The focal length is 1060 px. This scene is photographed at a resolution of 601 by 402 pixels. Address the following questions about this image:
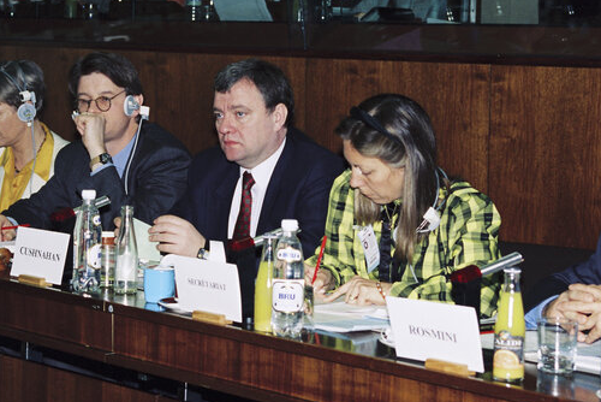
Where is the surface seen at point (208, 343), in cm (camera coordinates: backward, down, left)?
(-222, 30, 19)

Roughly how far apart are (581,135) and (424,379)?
1652 millimetres

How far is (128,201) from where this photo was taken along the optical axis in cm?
318

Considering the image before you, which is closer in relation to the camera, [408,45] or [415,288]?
[415,288]

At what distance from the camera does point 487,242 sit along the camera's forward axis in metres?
2.61

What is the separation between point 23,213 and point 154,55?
3.81 feet

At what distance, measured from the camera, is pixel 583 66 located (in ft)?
10.9

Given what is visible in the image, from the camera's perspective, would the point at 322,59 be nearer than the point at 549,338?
No

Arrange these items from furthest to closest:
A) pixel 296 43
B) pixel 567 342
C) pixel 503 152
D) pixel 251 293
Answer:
pixel 296 43 → pixel 503 152 → pixel 251 293 → pixel 567 342

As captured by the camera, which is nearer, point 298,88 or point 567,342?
point 567,342

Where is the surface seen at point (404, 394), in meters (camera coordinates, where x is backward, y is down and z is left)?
(-1.93, 0.35, -0.19)

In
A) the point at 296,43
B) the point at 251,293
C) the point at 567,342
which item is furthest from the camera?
the point at 296,43

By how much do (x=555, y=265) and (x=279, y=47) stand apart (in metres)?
1.51

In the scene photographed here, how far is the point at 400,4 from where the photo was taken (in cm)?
400

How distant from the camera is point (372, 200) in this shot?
2.76m

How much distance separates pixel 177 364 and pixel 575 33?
1901 mm

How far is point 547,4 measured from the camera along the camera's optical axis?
3618mm

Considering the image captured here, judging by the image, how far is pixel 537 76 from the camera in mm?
3399

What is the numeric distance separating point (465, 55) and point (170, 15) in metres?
1.64

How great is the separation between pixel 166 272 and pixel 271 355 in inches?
17.0

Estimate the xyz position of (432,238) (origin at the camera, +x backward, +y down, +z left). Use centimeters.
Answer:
(-265, 9, -33)

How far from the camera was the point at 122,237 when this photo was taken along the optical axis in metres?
2.52

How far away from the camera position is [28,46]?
16.5ft
